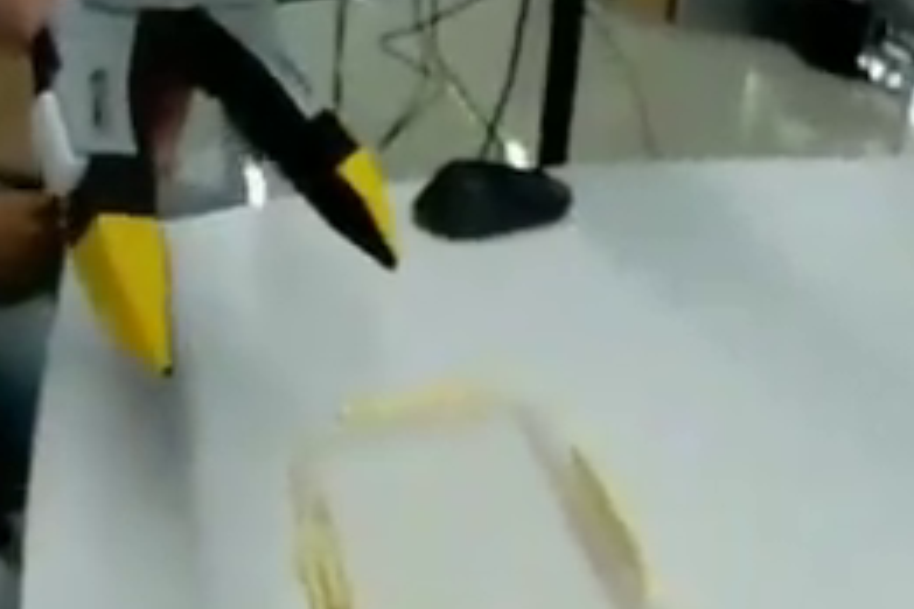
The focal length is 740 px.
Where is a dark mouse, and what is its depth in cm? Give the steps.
Location: (474, 197)
Edge pixels: (418, 199), (569, 199)
Apparent size = 569 - 418 = 151 px
True size ≈ 9.7 cm
Depth = focal length × true size / apparent size = 740 × 9.7 / 151 = 47.5 cm
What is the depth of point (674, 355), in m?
0.37
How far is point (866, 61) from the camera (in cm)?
412.0
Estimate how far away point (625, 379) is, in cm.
35.5
